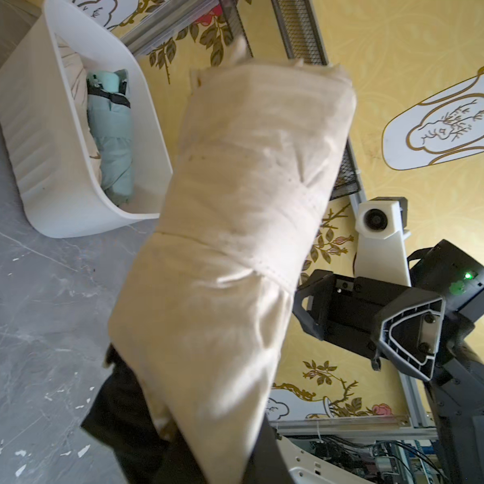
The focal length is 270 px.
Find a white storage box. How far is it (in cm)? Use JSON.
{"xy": [67, 205], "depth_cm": 28.9}
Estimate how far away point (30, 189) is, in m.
0.31
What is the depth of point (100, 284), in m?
0.41
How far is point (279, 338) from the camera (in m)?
0.08
